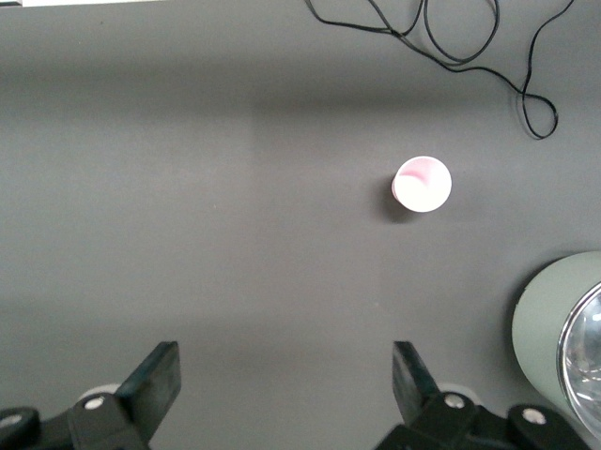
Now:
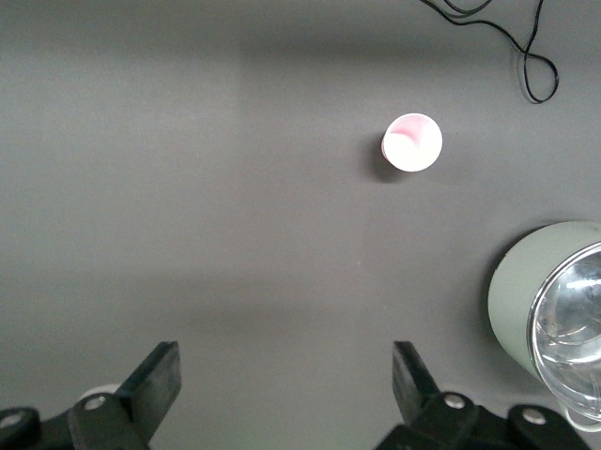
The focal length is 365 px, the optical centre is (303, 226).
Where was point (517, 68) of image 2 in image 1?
[517, 108]
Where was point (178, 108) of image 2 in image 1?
[196, 163]
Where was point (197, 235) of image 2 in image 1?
[216, 284]
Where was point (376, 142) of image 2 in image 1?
[386, 185]
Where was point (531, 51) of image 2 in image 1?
[528, 91]
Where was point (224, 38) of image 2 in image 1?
[237, 97]
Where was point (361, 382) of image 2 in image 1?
[388, 429]
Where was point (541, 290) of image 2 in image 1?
[567, 323]
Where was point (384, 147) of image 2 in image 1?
[395, 190]
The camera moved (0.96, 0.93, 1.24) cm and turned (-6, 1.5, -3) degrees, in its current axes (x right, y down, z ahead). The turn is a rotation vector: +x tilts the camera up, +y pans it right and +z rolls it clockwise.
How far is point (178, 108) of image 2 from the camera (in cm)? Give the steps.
Same point in image 1: (196, 163)
Lens distortion: small
With the camera's turn undone = (196, 163) rotated by (6, -1.5, 3) degrees = (187, 116)
Shift in x = 187 - 178 = 9 px, too small to triangulate
Estimated depth ≈ 56.3 cm
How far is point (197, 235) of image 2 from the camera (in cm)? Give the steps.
Same point in image 1: (216, 284)
Lens distortion: small
With the camera's turn undone = (216, 284) rotated by (6, -1.5, 3) degrees = (205, 241)
Shift in x = 205 - 197 = 8 px, too small to triangulate
Estimated depth ≈ 58.9 cm
